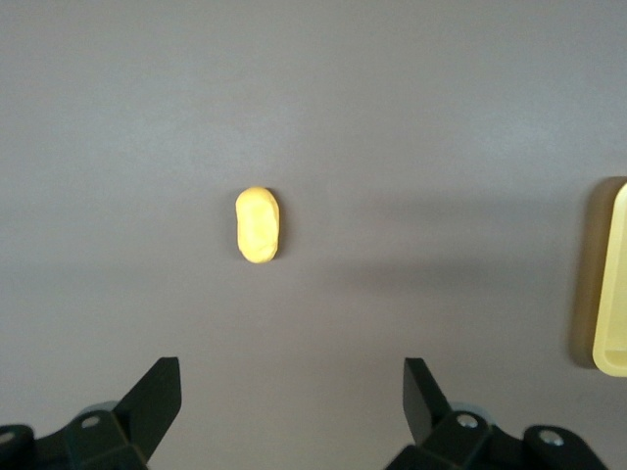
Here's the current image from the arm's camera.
The range from the camera to the surface at 100,117 is 471mm.
The z-distance from the camera to the surface at 339,149 is 471mm.
The distance of the surface at 100,117 from the surface at 37,412 is about 428mm.
The surface at 339,149 and the surface at 361,401 are 341mm apart.
